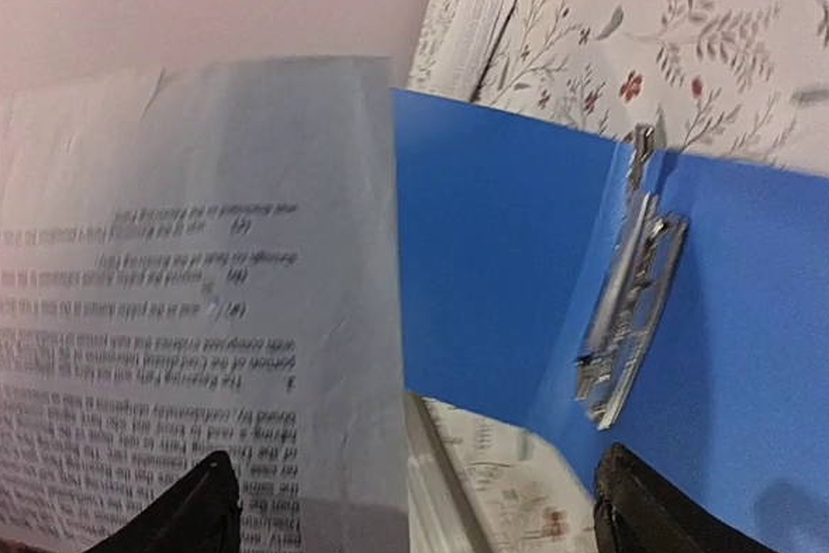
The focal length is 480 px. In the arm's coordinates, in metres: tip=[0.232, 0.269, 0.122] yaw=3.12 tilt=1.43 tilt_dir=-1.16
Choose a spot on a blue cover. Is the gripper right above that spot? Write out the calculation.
Blue cover: pixel (741, 408)
Where the gripper would land: (743, 452)
Error right in the image ≈ 0.004 m
Error up in the image ≈ 0.015 m
Image right, in the arm's axes = (cos(yaw), sin(yaw)) = (cos(3.12), sin(3.12)) = (-1.000, 0.022)
Image up, in the arm's axes = (-sin(yaw), cos(yaw)) = (-0.022, -1.000)
Move = error right × image right + error up × image up = 0.004 × (-1.000, 0.022) + 0.015 × (-0.022, -1.000) = (-0.004, -0.015) m
Target = tip + move = (0.232, 0.269) + (-0.004, -0.015) = (0.228, 0.254) m
Distance to move = √((-0.004)² + (-0.015)²) = 0.016 m
Lined up (within 0.02 m)? 0.016 < 0.02, so yes
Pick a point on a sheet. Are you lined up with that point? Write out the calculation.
Sheet: pixel (178, 293)
Where the gripper would land: (743, 452)
Error right in the image ≈ -0.012 m
Error up in the image ≈ 0.043 m
Image right, in the arm's axes = (cos(yaw), sin(yaw)) = (cos(3.12), sin(3.12)) = (-1.000, 0.022)
Image up, in the arm's axes = (-sin(yaw), cos(yaw)) = (-0.022, -1.000)
Move = error right × image right + error up × image up = -0.012 × (-1.000, 0.022) + 0.043 × (-0.022, -1.000) = (0.011, -0.043) m
Target = tip + move = (0.232, 0.269) + (0.011, -0.043) = (0.243, 0.226) m
Distance to move = √(0.011² + (-0.043)²) = 0.044 m
Lined up (within 0.02 m)? 0.044 ≥ 0.02, so no
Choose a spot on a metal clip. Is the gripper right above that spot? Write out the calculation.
Metal clip: pixel (650, 241)
Where the gripper would land: (743, 452)
Error right in the image ≈ -0.006 m
Error up in the image ≈ 0.092 m
Image right, in the arm's axes = (cos(yaw), sin(yaw)) = (cos(3.12), sin(3.12)) = (-1.000, 0.022)
Image up, in the arm's axes = (-sin(yaw), cos(yaw)) = (-0.022, -1.000)
Move = error right × image right + error up × image up = -0.006 × (-1.000, 0.022) + 0.092 × (-0.022, -1.000) = (0.004, -0.092) m
Target = tip + move = (0.232, 0.269) + (0.004, -0.092) = (0.236, 0.177) m
Distance to move = √(0.004² + (-0.092)²) = 0.092 m
Lined up (within 0.02 m)? 0.092 ≥ 0.02, so no
